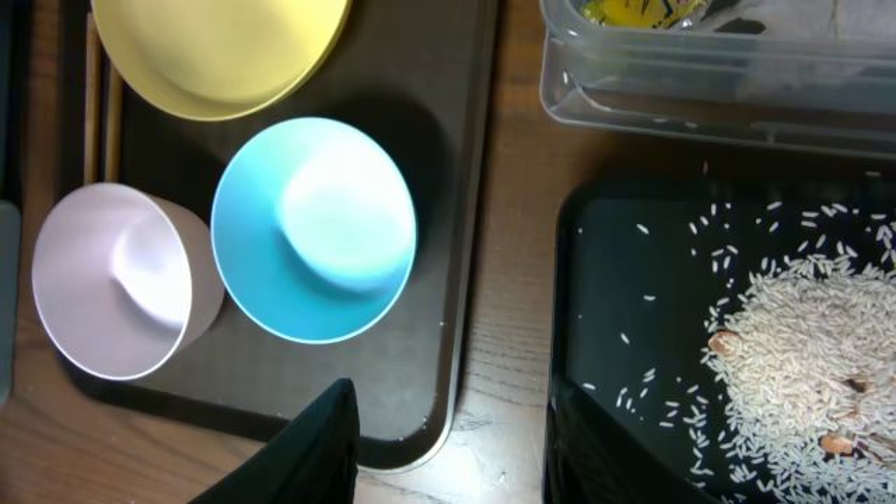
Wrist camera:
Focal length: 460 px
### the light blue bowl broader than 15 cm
No

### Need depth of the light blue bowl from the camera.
Roughly 28.7 cm

